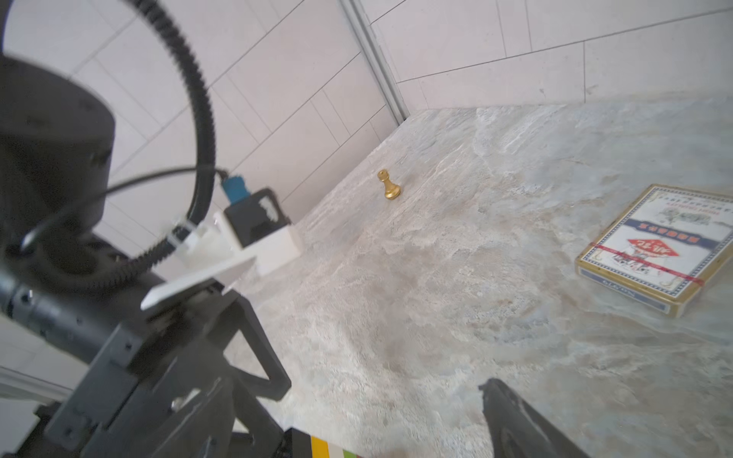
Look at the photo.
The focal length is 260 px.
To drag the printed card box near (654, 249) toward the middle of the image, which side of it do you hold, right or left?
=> left
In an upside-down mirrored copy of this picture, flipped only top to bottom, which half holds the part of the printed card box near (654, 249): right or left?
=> right
